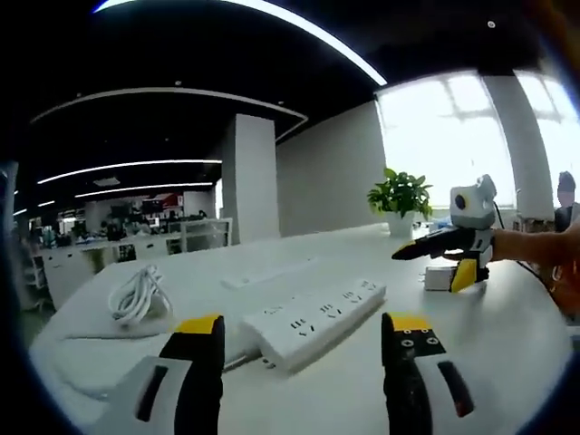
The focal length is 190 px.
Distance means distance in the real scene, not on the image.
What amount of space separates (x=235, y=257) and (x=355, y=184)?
7.653 ft

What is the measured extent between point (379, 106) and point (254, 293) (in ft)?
9.555

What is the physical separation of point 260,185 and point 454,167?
267.3 centimetres

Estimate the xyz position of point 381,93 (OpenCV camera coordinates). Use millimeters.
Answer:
(1201, -1962, 2091)

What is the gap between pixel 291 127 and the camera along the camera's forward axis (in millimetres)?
3241

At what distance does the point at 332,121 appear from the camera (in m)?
2.772

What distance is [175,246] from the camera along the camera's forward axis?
2.119m

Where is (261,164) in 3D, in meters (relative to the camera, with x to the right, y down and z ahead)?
(-0.588, -0.999, 2.832)

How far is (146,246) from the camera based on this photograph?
5.236 ft

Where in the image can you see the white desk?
[507,344]

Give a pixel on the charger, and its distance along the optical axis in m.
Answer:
(438, 277), 0.257 m

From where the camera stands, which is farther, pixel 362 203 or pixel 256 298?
pixel 362 203

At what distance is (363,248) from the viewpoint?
0.675 meters

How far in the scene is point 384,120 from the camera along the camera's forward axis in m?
2.190

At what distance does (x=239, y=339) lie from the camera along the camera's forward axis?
0.192m

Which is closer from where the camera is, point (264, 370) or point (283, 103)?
point (264, 370)

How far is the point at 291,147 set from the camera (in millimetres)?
3507

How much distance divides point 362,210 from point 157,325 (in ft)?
8.668

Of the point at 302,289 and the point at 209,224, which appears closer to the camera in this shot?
the point at 302,289
